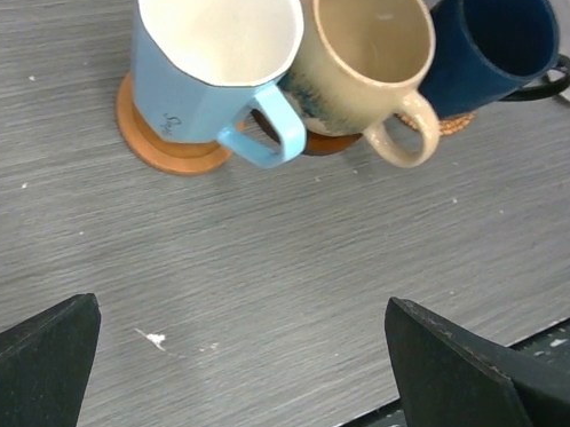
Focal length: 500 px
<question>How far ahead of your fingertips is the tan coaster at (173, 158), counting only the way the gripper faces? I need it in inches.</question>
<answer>Around 7.0 inches to go.</answer>
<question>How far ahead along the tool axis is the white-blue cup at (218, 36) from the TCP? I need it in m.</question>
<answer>0.148 meters in the pointing direction.</answer>
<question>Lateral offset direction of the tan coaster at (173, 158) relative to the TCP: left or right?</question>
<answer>Should be left.</answer>
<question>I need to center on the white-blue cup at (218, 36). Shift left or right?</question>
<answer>Left.</answer>
